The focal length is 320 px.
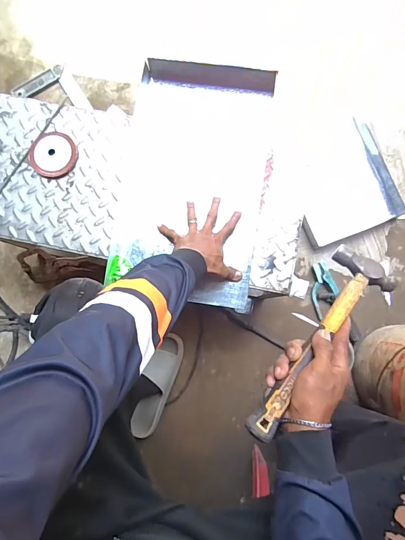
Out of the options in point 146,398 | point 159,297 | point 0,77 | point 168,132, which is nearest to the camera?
point 159,297

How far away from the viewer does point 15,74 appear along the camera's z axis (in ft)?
3.31

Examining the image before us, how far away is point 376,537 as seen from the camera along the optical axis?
1.145ft

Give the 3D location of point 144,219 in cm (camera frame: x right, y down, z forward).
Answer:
(-11.5, -9.9, 63.0)

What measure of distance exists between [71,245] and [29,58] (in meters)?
0.79

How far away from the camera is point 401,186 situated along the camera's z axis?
912 mm

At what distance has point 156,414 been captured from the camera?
0.83 metres

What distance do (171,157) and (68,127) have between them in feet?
0.73

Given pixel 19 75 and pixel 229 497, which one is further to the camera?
pixel 19 75

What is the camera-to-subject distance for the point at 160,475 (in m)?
0.86

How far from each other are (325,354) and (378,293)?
0.60 meters

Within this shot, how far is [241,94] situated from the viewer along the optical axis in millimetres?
649

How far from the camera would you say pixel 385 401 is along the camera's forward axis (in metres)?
0.67

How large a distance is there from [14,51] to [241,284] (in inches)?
42.62

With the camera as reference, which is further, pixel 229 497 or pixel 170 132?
pixel 229 497

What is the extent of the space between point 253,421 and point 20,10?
1.39 metres

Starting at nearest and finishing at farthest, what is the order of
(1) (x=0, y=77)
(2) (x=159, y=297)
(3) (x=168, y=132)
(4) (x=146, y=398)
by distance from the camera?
1. (2) (x=159, y=297)
2. (3) (x=168, y=132)
3. (4) (x=146, y=398)
4. (1) (x=0, y=77)

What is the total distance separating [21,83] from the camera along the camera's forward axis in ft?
3.28

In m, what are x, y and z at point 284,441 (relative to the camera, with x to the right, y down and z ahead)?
(0.096, 0.201, 0.372)

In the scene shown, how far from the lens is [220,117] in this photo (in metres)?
0.65

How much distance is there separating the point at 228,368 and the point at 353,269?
50.2 cm

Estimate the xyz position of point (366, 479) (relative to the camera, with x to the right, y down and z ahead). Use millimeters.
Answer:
(197, 252, 382)

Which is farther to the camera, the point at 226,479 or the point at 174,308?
the point at 226,479
